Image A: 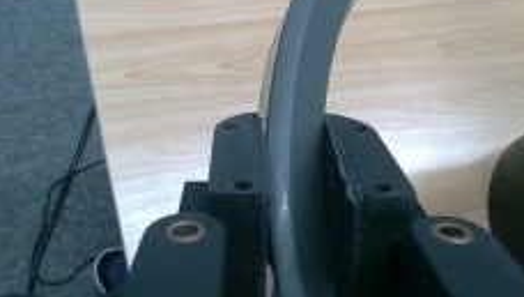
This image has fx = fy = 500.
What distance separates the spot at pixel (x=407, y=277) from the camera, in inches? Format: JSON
{"estimate_in": 3.1}
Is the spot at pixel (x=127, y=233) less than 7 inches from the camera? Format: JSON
{"estimate": false}
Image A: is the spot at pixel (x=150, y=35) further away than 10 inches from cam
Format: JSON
{"estimate": true}
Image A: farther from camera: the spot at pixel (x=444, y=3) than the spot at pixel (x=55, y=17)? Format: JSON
{"estimate": false}
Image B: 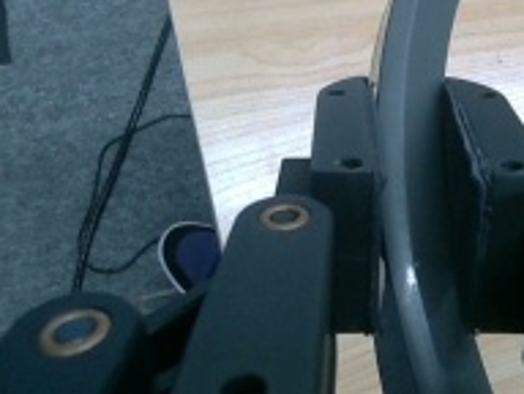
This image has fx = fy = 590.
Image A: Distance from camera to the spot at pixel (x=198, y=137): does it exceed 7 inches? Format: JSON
{"estimate": true}
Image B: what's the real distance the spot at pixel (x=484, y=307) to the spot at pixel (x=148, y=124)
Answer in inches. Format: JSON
{"estimate_in": 36.1}
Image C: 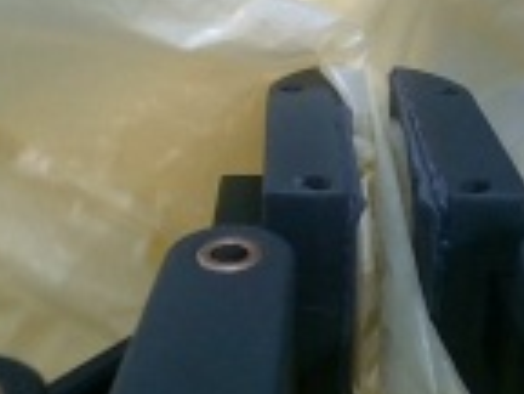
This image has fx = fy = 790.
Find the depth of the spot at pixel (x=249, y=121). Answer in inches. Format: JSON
{"estimate_in": 5.6}
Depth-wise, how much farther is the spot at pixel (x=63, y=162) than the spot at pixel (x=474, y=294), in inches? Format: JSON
{"estimate_in": 2.6}
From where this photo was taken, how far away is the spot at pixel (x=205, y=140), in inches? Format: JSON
{"estimate_in": 5.8}
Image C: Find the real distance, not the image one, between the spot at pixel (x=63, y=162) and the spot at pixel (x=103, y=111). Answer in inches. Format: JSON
{"estimate_in": 0.6}
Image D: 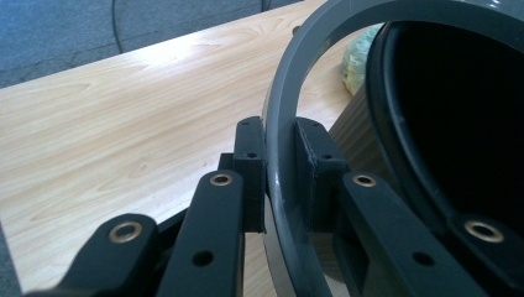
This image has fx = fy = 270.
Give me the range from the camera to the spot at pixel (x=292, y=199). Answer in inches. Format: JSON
{"estimate_in": 3.6}
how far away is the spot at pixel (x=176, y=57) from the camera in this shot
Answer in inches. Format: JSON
{"estimate_in": 18.1}
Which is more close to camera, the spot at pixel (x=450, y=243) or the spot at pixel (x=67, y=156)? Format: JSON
{"estimate": "spot at pixel (x=450, y=243)"}
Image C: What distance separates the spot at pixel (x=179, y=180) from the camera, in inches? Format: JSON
{"estimate_in": 6.0}
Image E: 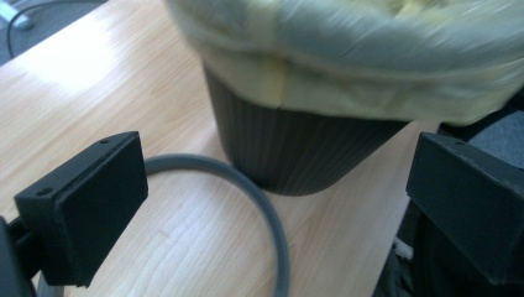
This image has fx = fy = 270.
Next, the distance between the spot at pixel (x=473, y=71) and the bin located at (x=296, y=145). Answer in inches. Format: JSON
{"estimate_in": 4.5}
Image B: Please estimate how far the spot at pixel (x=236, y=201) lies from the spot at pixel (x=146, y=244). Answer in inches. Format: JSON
{"estimate_in": 25.4}
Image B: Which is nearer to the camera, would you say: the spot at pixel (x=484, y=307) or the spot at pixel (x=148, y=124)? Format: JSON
{"estimate": "spot at pixel (x=484, y=307)"}
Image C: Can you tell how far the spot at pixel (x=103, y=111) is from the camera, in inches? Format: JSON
{"estimate_in": 5.8}
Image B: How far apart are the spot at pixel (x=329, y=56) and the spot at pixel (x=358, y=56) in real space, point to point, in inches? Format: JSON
{"estimate_in": 0.7}
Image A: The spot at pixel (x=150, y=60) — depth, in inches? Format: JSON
{"estimate_in": 16.1}
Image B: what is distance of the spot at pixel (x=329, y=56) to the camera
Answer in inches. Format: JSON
{"estimate_in": 12.8}
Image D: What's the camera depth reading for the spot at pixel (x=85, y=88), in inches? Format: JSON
{"estimate_in": 15.9}
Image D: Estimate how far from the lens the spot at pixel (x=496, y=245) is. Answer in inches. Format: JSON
{"estimate_in": 2.3}
